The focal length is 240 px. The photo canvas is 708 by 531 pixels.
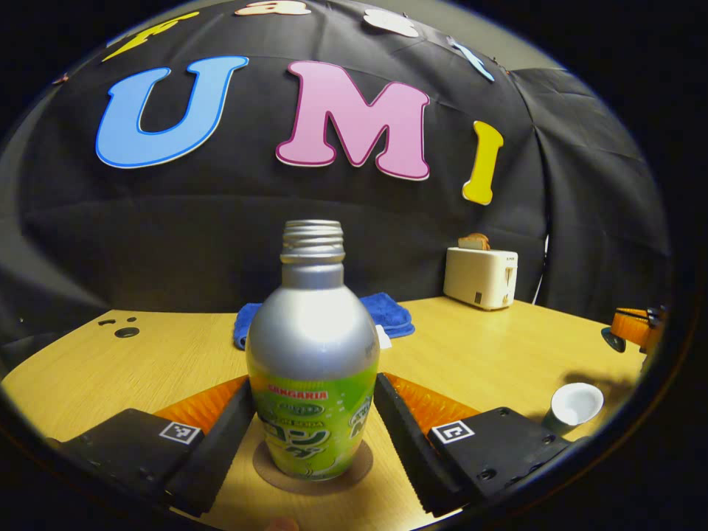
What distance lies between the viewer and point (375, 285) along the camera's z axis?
1.788ft

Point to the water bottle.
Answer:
(312, 354)

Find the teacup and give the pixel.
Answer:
(571, 408)

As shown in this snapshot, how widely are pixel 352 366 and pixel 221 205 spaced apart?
1.279 feet

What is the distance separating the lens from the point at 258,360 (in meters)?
0.089

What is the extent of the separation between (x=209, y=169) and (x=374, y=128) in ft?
1.079

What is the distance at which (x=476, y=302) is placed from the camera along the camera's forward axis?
532 mm

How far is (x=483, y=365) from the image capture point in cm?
27.0

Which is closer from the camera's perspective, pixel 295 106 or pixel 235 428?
pixel 235 428

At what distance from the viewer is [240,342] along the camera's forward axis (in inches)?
11.77

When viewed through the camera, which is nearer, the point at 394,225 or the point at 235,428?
the point at 235,428

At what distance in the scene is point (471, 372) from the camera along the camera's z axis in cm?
25.7

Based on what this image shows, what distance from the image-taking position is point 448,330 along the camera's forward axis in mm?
414

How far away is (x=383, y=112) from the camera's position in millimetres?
393

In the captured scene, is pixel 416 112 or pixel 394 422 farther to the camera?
pixel 416 112

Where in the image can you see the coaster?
(316, 486)

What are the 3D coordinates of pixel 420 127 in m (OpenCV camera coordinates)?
(0.167, -0.353, 0.437)

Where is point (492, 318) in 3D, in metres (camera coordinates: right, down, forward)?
(0.319, 0.132, 0.457)

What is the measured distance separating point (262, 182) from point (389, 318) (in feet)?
1.188

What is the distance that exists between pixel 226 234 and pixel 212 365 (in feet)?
0.853
